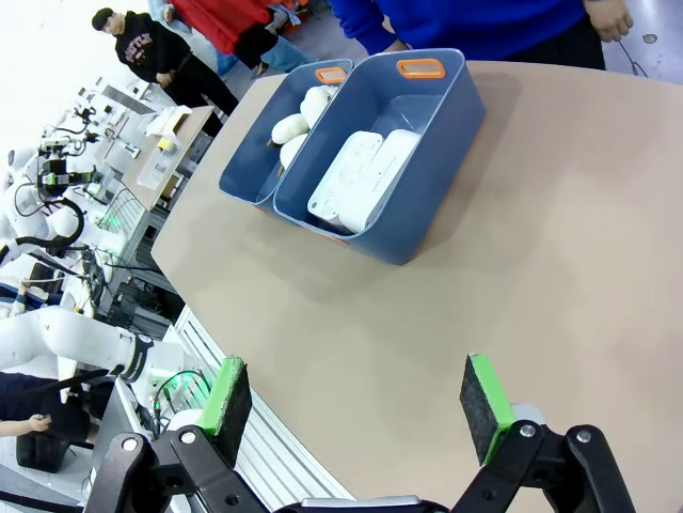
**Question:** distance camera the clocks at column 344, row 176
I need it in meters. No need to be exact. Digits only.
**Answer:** 0.46

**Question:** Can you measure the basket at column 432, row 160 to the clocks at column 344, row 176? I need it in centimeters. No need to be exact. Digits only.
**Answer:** 11

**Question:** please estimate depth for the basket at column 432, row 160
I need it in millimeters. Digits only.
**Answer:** 409

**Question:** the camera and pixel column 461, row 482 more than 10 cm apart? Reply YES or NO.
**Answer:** YES

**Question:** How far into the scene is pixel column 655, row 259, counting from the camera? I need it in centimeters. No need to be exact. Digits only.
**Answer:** 28

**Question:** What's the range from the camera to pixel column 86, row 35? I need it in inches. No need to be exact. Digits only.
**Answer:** 125

